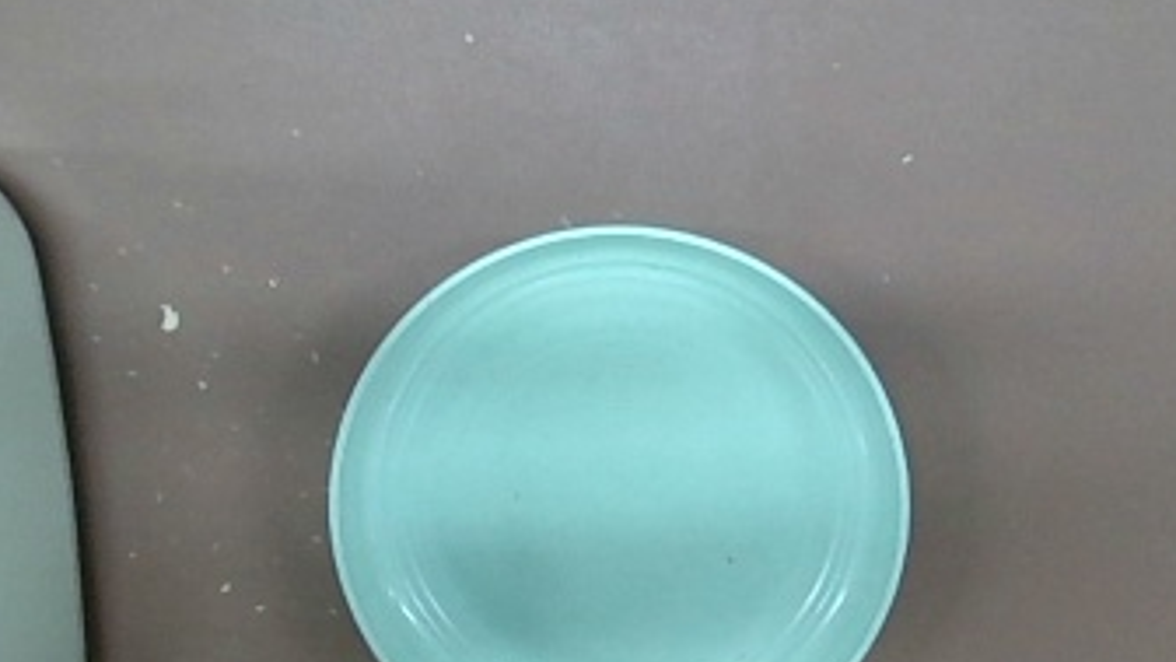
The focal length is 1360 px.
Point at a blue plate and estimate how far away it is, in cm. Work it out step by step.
Position in the image: (624, 474)
Opposite edges: (330, 506), (908, 506)
Apparent size = 908 - 330 = 578 px
Actual size ≈ 19.9 cm
Depth = focal length * actual size / apparent size = 1360 * 19.9 / 578 = 46.8 cm
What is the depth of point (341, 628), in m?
0.499
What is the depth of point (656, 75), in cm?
46.5
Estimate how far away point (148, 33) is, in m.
0.462
